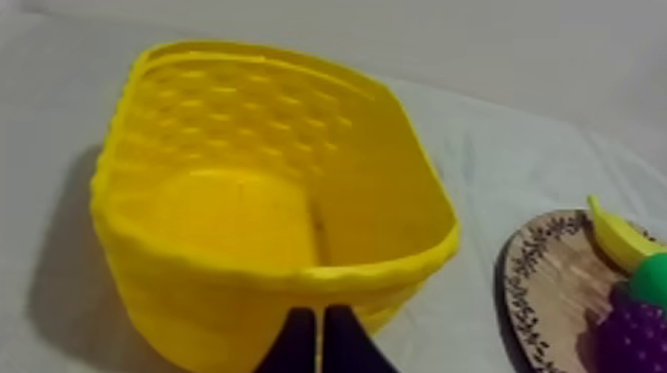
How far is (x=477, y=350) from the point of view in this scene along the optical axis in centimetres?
38.0

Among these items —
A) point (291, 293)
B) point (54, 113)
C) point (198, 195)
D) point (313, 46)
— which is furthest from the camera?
point (313, 46)

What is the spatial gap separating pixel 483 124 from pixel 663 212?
0.887 ft

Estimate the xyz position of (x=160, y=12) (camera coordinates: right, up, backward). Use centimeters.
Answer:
(-21.4, 22.1, -65.3)

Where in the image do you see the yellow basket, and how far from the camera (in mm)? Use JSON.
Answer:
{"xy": [225, 320], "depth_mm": 250}

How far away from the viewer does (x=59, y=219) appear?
0.372 metres

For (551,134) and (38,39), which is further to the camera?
(551,134)

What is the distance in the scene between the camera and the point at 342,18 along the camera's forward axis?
67.3 centimetres

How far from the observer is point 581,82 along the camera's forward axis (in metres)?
0.729

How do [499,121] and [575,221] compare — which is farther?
[499,121]

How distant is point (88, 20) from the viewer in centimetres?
64.3

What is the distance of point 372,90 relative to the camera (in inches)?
16.52

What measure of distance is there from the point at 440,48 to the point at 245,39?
0.248m

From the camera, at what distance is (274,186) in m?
0.461

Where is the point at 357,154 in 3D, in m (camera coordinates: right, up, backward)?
(0.019, 0.024, -0.424)

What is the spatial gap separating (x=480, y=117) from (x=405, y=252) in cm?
41.3

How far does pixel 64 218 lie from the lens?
1.229 feet

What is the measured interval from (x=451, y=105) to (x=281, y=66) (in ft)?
1.084
